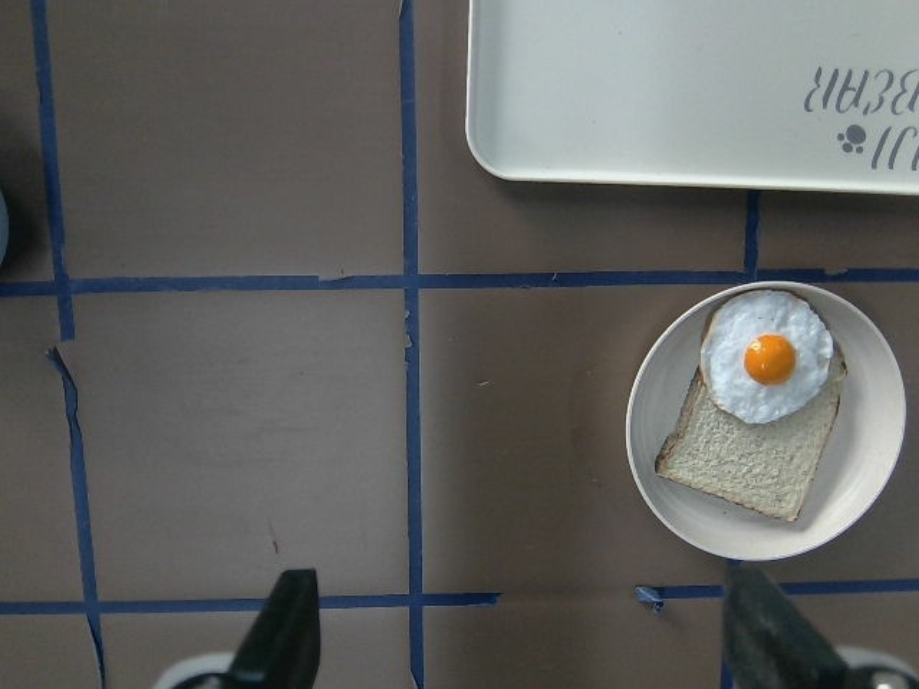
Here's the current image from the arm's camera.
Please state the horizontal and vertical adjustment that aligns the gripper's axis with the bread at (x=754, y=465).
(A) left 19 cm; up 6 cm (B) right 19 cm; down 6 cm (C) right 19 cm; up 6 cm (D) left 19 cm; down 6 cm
B
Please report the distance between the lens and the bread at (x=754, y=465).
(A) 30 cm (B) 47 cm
B
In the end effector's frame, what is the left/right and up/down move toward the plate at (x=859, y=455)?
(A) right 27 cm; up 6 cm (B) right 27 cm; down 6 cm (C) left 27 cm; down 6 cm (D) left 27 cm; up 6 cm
B
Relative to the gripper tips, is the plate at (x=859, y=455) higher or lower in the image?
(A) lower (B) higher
B
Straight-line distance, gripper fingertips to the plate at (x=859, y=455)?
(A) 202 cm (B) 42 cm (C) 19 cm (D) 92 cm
B
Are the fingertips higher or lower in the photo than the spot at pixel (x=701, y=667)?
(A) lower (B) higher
B
